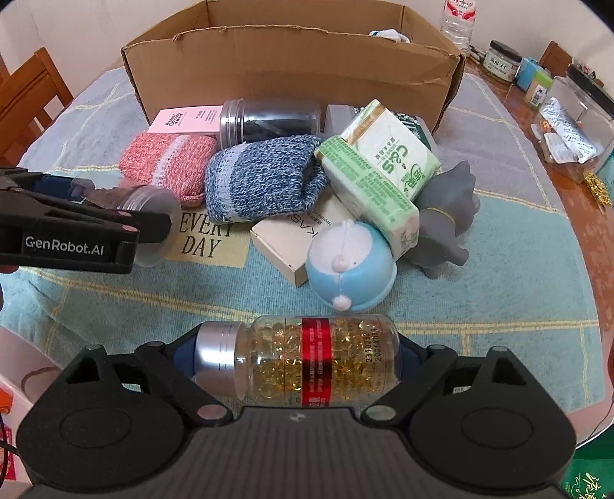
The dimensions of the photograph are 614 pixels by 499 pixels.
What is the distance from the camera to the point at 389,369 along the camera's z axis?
0.10 m

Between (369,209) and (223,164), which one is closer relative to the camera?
(369,209)

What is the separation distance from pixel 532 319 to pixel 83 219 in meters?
0.28

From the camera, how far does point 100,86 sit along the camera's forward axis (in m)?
0.35

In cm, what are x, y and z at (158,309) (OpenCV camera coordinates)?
(-9.3, 3.1, 17.2)

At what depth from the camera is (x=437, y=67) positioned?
165mm

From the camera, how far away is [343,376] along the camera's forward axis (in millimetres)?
103

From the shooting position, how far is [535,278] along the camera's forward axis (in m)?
0.18

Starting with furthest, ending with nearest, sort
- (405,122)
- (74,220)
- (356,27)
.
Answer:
(356,27), (405,122), (74,220)

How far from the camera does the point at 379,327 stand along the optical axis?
11.3 centimetres

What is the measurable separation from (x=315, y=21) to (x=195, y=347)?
1.402ft

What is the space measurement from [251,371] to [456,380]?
0.08 m

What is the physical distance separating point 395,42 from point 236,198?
0.540ft

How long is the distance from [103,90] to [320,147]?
46.6 cm

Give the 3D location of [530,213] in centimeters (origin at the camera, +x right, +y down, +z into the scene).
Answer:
(23.2, -4.9, 21.3)

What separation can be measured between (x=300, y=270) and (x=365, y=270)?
0.05 metres

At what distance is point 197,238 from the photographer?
0.20 meters

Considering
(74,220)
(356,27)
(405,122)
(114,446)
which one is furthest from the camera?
(356,27)

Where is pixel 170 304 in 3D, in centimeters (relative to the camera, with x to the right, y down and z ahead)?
(-8.4, 2.7, 17.4)

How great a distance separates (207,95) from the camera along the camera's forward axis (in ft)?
0.71

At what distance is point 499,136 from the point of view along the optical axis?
270 mm

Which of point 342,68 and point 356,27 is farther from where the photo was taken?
point 356,27

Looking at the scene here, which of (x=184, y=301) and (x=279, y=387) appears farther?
(x=184, y=301)
